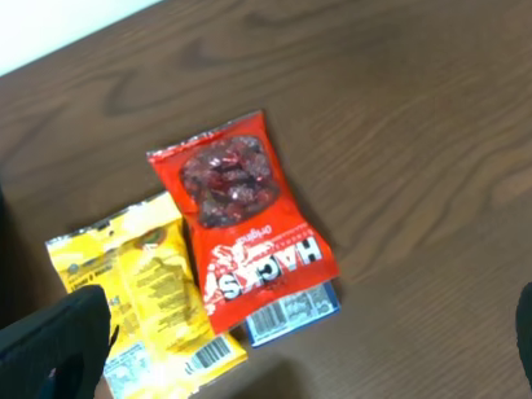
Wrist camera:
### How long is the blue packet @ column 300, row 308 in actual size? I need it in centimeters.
The maximum extent of the blue packet @ column 300, row 308 is roughly 7.6 centimeters.

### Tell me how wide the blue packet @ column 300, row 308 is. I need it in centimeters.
The span of the blue packet @ column 300, row 308 from edge to edge is 2.6 centimeters.

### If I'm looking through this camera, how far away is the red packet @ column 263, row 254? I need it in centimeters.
From where the picture was taken, the red packet @ column 263, row 254 is about 34.6 centimeters away.

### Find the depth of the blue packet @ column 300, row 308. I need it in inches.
The z-distance from the camera to the blue packet @ column 300, row 308 is 13.3 inches.

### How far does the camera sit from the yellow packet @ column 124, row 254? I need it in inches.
From the viewpoint of this photo, the yellow packet @ column 124, row 254 is 13.8 inches away.

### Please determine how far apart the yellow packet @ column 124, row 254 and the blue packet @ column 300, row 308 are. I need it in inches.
In the real scene, the yellow packet @ column 124, row 254 and the blue packet @ column 300, row 308 are separated by 6.1 inches, point to point.

